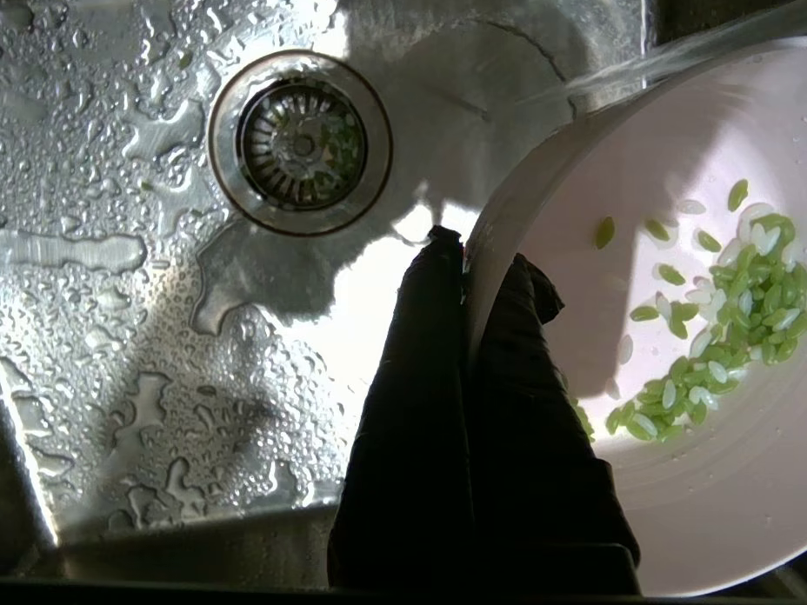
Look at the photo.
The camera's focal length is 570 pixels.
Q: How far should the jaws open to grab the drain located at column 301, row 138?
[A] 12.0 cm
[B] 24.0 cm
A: [A] 12.0 cm
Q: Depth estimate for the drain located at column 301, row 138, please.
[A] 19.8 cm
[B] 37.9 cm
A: [B] 37.9 cm
